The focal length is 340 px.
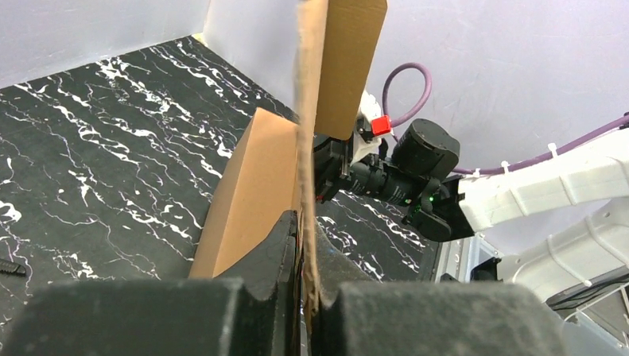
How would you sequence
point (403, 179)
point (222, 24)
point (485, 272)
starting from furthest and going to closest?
point (222, 24) > point (485, 272) > point (403, 179)

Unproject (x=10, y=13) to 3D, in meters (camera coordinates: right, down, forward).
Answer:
(-0.408, -0.222, 0.445)

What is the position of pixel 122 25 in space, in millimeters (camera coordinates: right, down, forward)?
(-354, -281, 619)

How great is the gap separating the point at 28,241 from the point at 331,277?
0.451m

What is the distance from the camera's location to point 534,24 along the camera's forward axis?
0.566 metres

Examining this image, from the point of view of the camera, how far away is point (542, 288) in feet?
1.502

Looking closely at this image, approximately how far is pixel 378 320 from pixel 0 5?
2.040 ft

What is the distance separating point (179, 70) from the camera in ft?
2.293

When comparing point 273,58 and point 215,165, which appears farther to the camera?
point 273,58

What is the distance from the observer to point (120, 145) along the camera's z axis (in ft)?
1.700

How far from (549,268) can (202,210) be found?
1.579ft

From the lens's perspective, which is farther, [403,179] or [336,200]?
[336,200]

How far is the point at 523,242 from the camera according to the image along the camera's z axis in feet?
2.554

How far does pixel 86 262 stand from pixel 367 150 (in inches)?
14.02

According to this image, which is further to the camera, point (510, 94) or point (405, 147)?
point (510, 94)

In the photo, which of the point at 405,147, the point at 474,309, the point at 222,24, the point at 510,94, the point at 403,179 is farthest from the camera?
the point at 222,24

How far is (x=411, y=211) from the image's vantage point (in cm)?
45.4

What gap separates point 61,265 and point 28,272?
0.030m

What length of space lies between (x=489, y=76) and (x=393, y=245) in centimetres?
35.7

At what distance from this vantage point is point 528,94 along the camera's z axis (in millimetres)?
620

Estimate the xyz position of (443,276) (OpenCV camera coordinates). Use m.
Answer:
(0.248, 0.191, 0.667)

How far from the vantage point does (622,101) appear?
57.0cm

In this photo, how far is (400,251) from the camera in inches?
25.96
